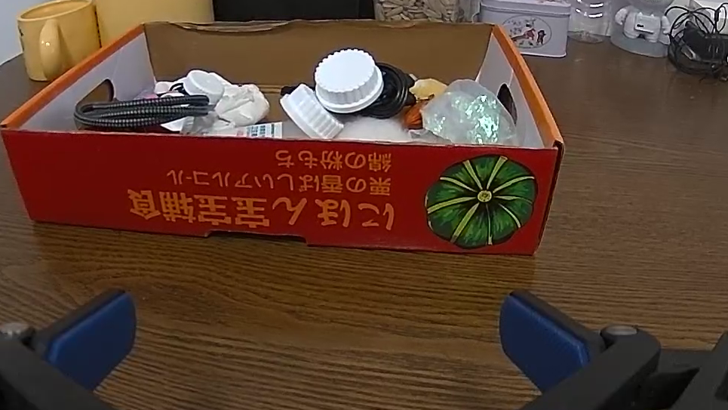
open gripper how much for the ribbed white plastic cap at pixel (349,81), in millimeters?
41 millimeters.

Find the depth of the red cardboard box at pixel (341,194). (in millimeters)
297 millimeters.

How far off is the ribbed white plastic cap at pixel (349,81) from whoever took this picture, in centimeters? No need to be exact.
33 centimeters.

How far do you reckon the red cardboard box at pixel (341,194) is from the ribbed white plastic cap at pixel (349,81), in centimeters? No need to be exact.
7 centimeters.

